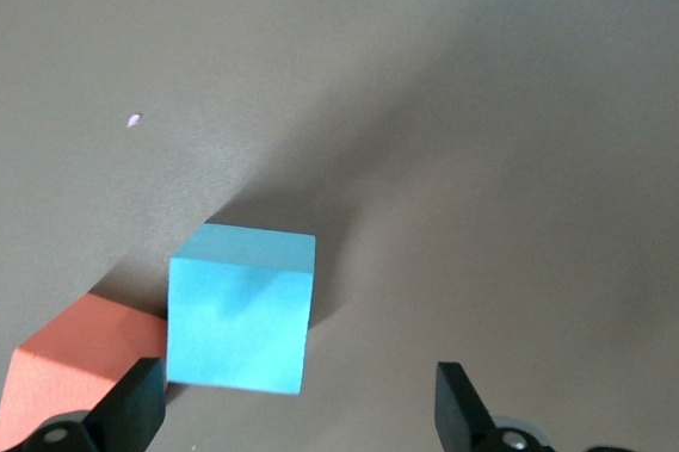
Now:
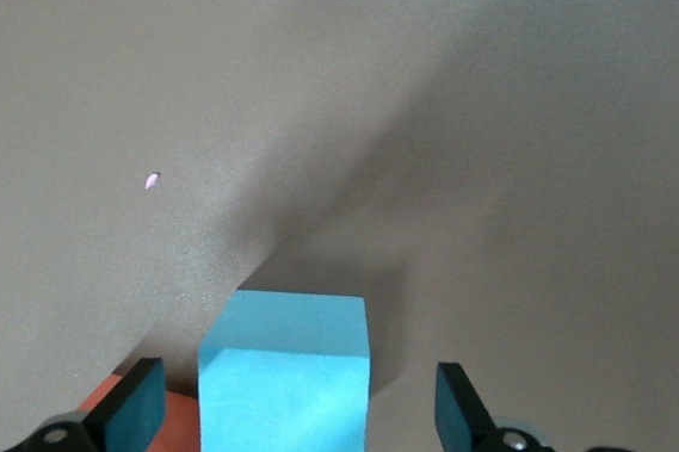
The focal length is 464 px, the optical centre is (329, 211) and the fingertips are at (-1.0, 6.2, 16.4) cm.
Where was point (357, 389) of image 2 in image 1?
[301, 301]
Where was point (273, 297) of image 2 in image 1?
[237, 231]
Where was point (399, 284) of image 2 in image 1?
[348, 227]
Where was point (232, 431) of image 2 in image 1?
[195, 331]
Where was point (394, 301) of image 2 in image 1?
[342, 240]
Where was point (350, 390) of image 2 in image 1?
[295, 301]
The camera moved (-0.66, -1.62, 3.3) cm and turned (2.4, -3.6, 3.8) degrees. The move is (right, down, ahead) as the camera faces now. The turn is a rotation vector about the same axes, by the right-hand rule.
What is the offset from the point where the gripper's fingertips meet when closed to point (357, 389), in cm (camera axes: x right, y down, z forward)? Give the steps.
Match in image 1: (301, 301)
Lens distortion: small
Without the rotation = (301, 301) rotated by (-2.4, 3.6, -3.8) degrees = (337, 322)
Parallax in y = 322 - 389 = -67 px
Pixels from centre = 322 - 211 = 111 px
Depth = (focal length · move down - pixels from centre · move ahead) / parallax = (464 · (-1.62) - 111 · 3.3) / (-67) = (-751.68 - 366.3) / (-67) = -1117.98 / (-67) = 16.7 cm
Right of the camera = (x - centre x) · depth / focal length = (357 - 329) · 16.7 / 464 = 1.0 cm
Down from the camera = (y - centre y) · depth / focal length = (389 - 211) · 16.7 / 464 = 6.4 cm
From the fingertips = (right, down, depth) - fingertips = (1.0, 6.4, 16.7) - (-1.0, 6.2, 16.4) = (2.0, 0.2, 0.3) cm
Between the fingers? maybe
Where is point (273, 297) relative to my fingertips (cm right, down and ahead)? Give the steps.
Match in image 1: (237, 231)
Lens distortion: small
Without the rotation = (237, 231) rotated by (-2.4, 3.6, -3.8) degrees = (269, 255)
Parallax in y = 255 - 297 = -42 px
Pixels from centre = 255 - 211 = 44 px
Depth = (focal length · move down - pixels from centre · move ahead) / parallax = (464 · (-1.62) - 44 · 3.3) / (-42) = (-751.68 - 145.2) / (-42) = -896.88 / (-42) = 21.4 cm
Right of the camera = (x - centre x) · depth / focal length = (273 - 329) · 21.4 / 464 = -2.6 cm
Down from the camera = (y - centre y) · depth / focal length = (297 - 211) · 21.4 / 464 = 4.0 cm
From the fingertips = (right, down, depth) - fingertips = (-2.6, 4.0, 21.4) - (-1.0, 6.2, 16.4) = (-1.6, -2.2, 5.0) cm
Between the fingers? no
